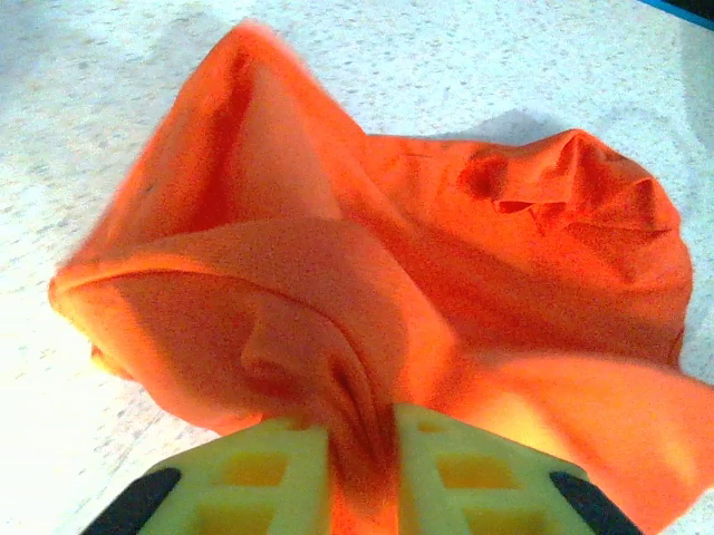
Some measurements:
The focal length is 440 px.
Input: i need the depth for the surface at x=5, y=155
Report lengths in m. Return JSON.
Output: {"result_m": 0.264}
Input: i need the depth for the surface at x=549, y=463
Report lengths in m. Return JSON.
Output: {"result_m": 0.066}
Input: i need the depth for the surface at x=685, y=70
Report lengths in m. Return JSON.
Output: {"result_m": 0.451}
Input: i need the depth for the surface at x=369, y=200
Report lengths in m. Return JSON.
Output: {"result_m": 0.303}
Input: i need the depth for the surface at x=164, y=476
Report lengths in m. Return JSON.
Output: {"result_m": 0.062}
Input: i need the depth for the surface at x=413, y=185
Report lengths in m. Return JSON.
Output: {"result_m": 0.326}
